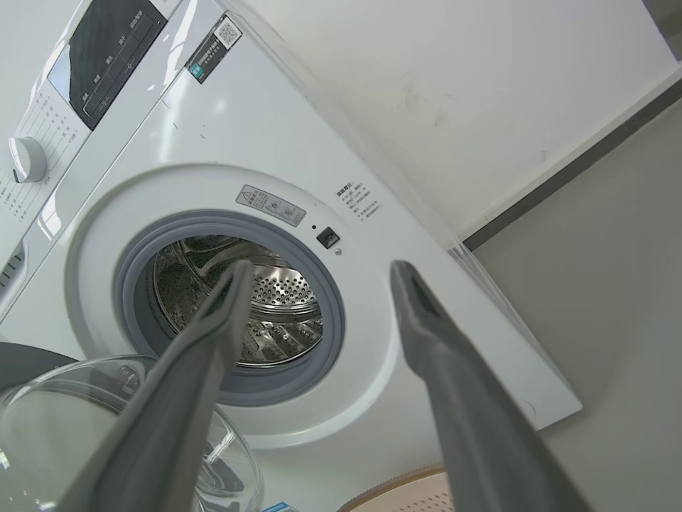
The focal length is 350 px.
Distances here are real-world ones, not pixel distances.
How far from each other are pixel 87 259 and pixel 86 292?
2.37 inches

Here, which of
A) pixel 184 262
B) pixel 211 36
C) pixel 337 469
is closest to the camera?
pixel 211 36

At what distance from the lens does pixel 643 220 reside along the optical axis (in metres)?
0.737

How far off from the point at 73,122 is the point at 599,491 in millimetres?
824

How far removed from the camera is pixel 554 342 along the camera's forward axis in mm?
694

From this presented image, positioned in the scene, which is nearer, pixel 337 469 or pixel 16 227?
pixel 16 227

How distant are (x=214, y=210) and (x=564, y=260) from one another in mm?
761

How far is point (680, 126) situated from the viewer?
0.831m

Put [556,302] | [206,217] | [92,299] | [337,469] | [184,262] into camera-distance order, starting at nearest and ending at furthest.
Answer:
[206,217], [92,299], [337,469], [556,302], [184,262]

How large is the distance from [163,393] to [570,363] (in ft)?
2.445

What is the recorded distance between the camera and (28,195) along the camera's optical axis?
0.423 meters

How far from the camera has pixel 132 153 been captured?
39.1 cm

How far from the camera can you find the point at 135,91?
0.363m

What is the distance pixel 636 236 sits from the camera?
72.5cm

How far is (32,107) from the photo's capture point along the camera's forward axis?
38.3 centimetres

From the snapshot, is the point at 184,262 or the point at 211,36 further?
the point at 184,262

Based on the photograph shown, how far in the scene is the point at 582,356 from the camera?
638 millimetres

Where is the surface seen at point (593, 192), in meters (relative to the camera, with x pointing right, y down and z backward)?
(0.619, -0.157, -0.893)

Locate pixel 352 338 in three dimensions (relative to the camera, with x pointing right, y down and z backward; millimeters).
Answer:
(15, 121, -519)

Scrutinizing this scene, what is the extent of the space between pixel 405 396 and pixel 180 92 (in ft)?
1.658

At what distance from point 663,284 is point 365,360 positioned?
535mm

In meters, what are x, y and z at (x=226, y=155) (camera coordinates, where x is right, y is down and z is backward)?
(-0.130, -0.114, -0.386)

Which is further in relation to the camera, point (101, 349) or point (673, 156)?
point (673, 156)
